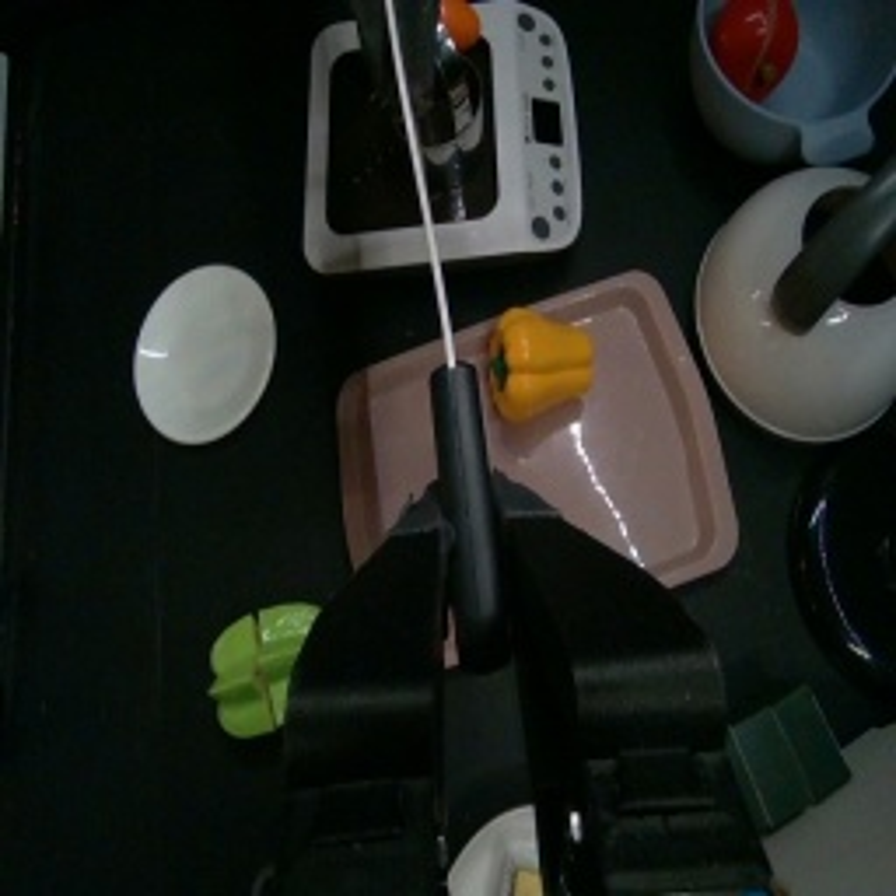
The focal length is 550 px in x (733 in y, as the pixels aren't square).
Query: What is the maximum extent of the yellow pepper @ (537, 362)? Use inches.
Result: A ruler laid along the yellow pepper @ (537, 362) would read about 2 in.
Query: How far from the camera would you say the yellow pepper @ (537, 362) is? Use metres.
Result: From where the picture was taken, the yellow pepper @ (537, 362) is about 0.31 m away.
